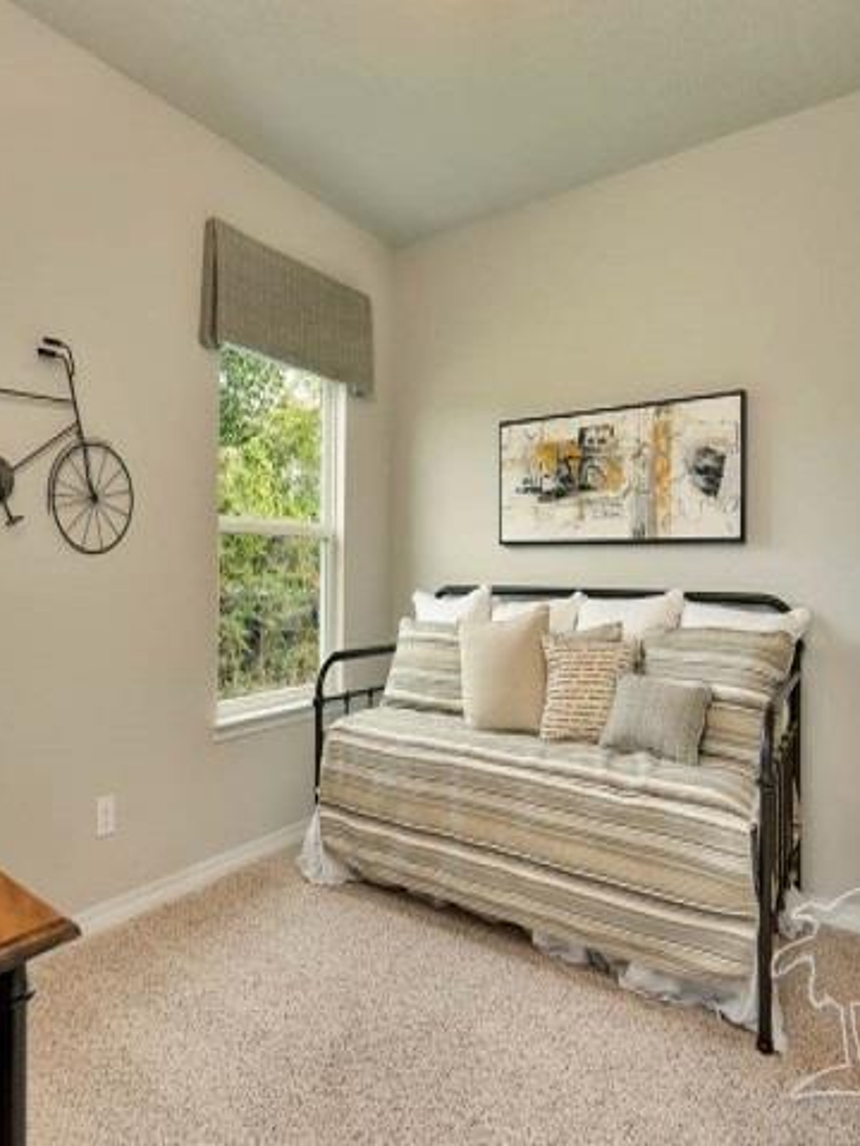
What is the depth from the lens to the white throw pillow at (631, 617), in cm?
255.4
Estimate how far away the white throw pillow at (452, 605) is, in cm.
294.7
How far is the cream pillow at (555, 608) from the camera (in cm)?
271.2
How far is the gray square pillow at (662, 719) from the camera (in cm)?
214.3
